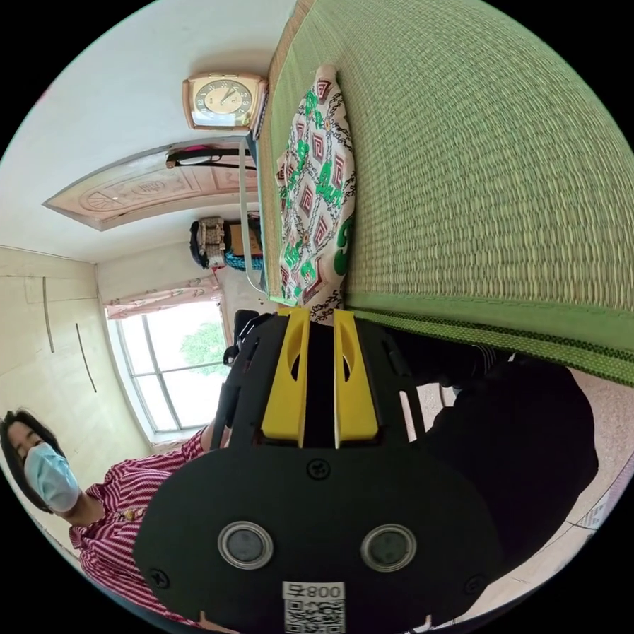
[INFO] the surface at (414,270)-to-surface at (177,339) depth gap (cm): 308.8
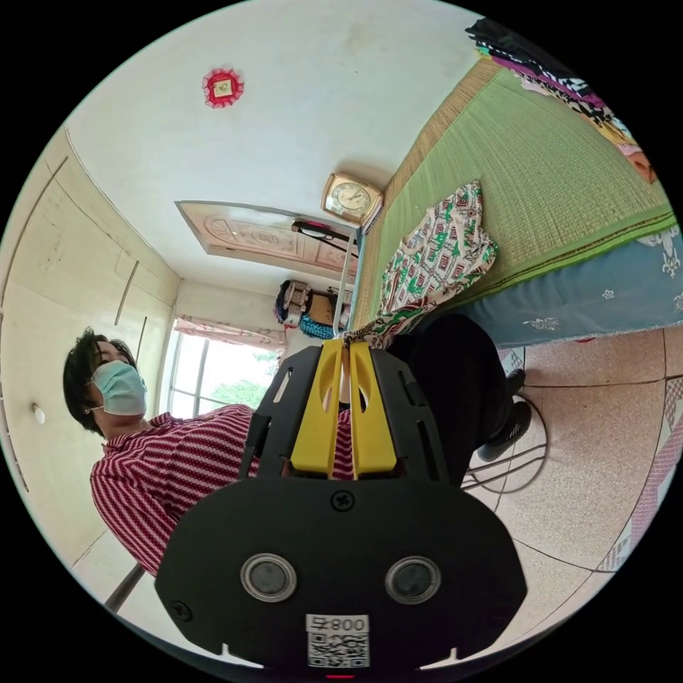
[INFO] the surface at (335,186)-to-surface at (272,334) depth gap (cm): 235.7
